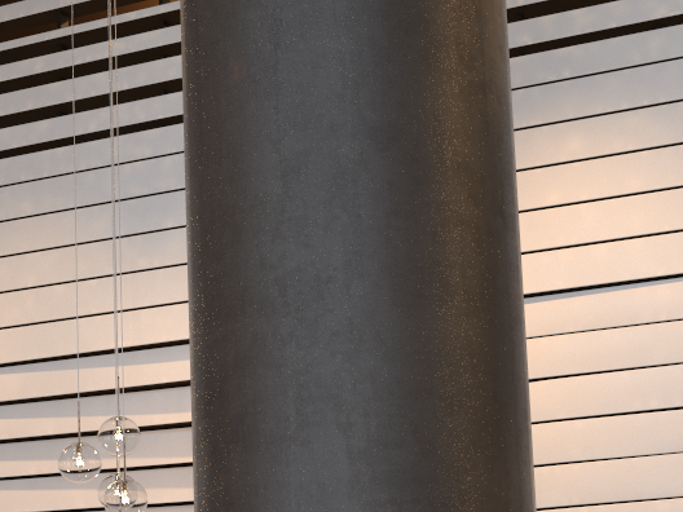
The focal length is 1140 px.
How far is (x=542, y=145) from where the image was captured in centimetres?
491

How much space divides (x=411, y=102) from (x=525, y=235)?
146 inches

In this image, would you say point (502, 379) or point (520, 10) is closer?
point (502, 379)

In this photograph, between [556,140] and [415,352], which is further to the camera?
[556,140]

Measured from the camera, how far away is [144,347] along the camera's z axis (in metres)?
5.52

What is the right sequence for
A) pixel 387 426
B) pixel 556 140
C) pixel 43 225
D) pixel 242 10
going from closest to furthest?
pixel 387 426
pixel 242 10
pixel 556 140
pixel 43 225

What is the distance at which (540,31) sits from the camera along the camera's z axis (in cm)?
505

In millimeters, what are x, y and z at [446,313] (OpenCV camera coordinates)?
(104, 56, 1139)

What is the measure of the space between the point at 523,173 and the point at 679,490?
1503 mm

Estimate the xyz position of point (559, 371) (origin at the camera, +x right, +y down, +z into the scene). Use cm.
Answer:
(89, 46, 463)

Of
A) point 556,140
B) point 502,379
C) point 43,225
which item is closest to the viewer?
point 502,379

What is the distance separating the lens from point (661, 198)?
183 inches

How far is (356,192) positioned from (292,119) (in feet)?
0.33

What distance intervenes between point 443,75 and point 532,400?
11.8ft

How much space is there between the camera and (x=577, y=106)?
4898 mm

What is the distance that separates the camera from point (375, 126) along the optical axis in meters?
1.18

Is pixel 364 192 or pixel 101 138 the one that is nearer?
pixel 364 192

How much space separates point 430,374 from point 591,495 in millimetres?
3519

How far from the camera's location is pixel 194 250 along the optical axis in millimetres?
1253

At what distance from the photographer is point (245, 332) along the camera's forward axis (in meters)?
1.15

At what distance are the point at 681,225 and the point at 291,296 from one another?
3.73 meters

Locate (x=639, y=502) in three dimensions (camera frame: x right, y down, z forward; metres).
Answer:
(1.15, 0.94, 4.26)

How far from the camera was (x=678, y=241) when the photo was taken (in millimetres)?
4577
